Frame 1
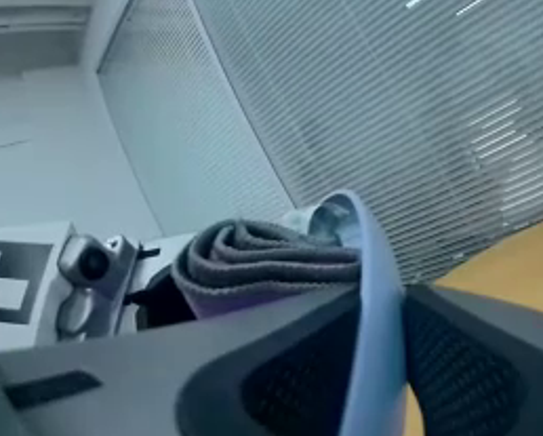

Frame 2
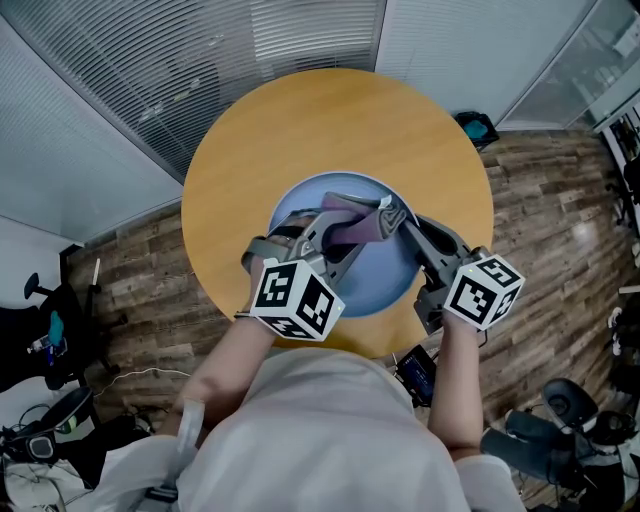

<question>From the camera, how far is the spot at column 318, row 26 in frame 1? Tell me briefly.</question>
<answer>Close to 83.7 cm.</answer>
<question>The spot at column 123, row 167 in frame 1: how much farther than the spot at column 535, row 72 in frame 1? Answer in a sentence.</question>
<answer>The spot at column 123, row 167 in frame 1 is 154.7 cm farther back.</answer>
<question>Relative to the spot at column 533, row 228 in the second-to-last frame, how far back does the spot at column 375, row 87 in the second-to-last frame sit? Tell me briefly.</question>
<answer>18.6 cm more distance.</answer>
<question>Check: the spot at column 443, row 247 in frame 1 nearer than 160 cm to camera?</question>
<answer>Yes</answer>
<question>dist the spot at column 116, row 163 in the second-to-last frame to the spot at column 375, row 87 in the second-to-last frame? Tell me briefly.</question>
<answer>Roughly 177.0 cm in a straight line.</answer>
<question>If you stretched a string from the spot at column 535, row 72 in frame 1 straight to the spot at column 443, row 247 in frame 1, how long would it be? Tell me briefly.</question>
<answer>About 57.3 cm apart.</answer>
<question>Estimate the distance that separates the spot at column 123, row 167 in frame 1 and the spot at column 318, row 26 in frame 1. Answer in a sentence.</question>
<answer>It comes to 161.5 cm.</answer>
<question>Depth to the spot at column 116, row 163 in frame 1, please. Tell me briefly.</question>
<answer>205.1 cm or so.</answer>
